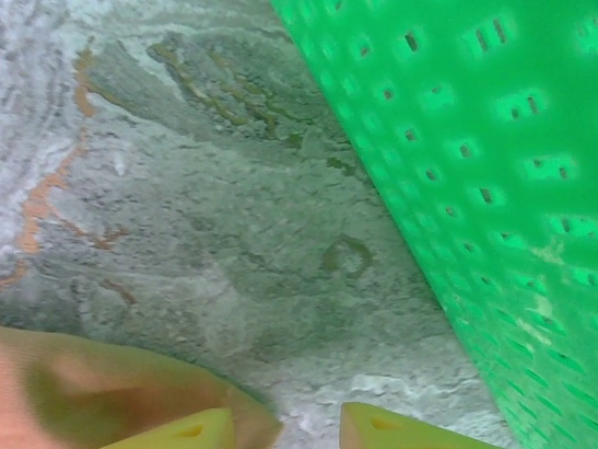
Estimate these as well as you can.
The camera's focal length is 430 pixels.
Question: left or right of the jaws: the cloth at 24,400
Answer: left

